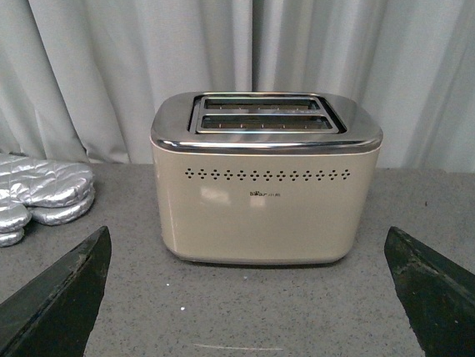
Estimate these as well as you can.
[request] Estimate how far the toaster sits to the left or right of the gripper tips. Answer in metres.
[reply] Right: 0.044 metres.
